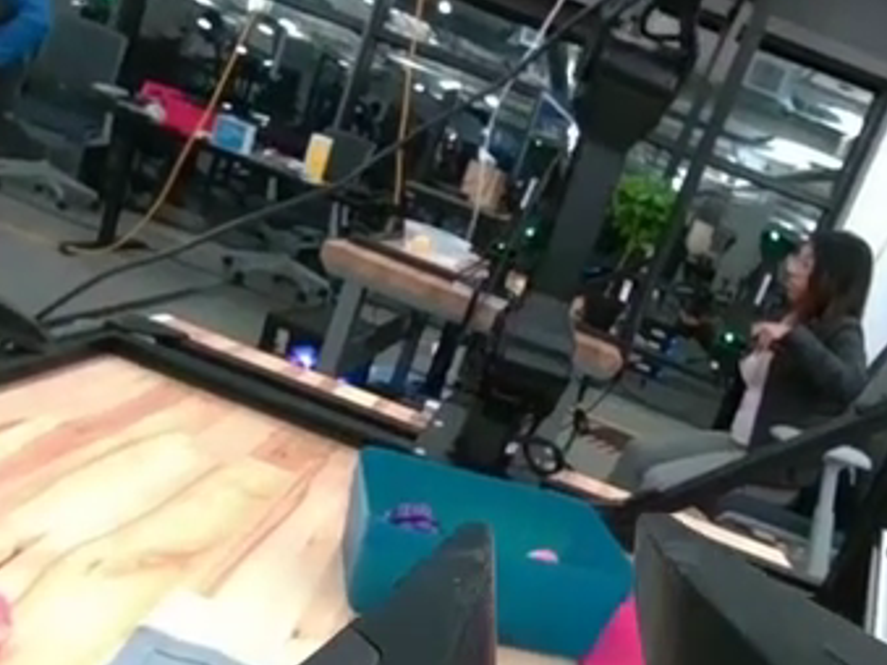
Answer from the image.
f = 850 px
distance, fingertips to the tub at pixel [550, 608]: 17.6 in
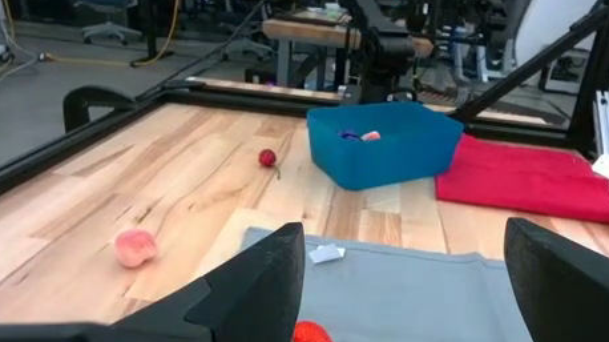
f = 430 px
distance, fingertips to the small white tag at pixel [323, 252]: 11.6 in
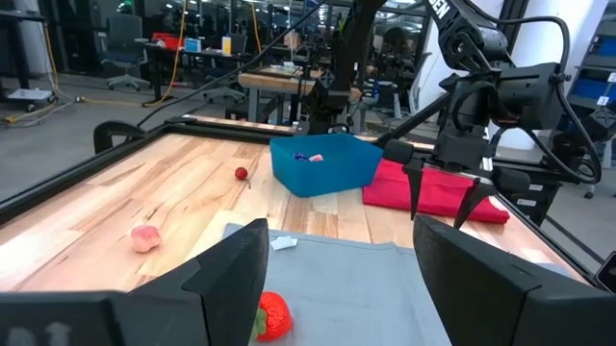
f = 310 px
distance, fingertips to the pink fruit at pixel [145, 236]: 12.4 in
